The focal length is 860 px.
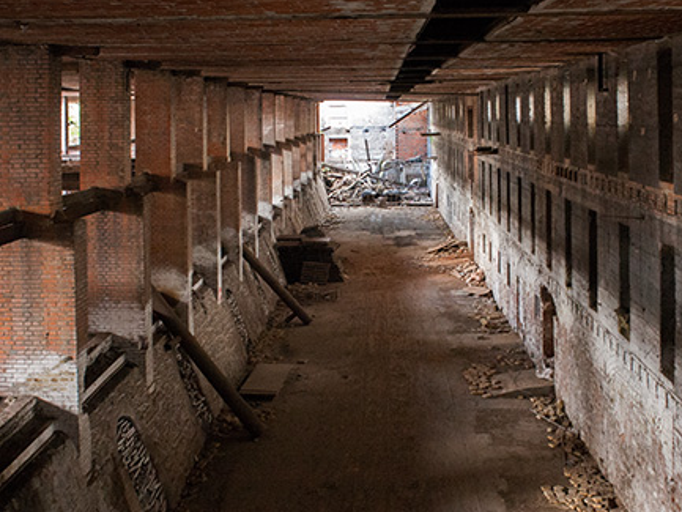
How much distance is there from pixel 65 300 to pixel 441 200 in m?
34.7

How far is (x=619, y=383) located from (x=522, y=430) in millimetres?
3374

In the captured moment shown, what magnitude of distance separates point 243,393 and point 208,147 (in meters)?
6.04

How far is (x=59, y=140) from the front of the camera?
10.7 meters

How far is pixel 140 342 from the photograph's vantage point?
13.2 meters

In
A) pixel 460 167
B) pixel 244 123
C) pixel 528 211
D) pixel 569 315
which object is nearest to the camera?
pixel 569 315

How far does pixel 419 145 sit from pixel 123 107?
45.8 meters

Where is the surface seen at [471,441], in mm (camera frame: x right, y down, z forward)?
(2282, 3246, 14899)

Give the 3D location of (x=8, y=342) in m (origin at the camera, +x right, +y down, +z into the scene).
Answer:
(-4.05, 1.06, 10.72)

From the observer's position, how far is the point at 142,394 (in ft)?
42.7

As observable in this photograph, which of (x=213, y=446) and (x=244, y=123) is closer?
(x=213, y=446)

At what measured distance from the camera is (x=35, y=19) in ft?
25.8

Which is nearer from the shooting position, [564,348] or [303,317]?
[564,348]

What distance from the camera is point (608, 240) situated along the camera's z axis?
12.8 meters

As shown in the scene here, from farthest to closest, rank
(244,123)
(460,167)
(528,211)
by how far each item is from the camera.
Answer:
(460,167) → (244,123) → (528,211)

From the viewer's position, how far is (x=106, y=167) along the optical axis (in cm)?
1297

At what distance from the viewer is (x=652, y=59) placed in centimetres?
1064

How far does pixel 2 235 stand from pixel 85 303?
175cm

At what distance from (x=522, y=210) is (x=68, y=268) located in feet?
40.1

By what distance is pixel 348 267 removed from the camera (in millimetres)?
30835

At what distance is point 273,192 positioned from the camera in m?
29.1

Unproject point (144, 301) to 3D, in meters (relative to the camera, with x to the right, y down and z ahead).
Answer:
(-3.02, 0.70, 13.41)
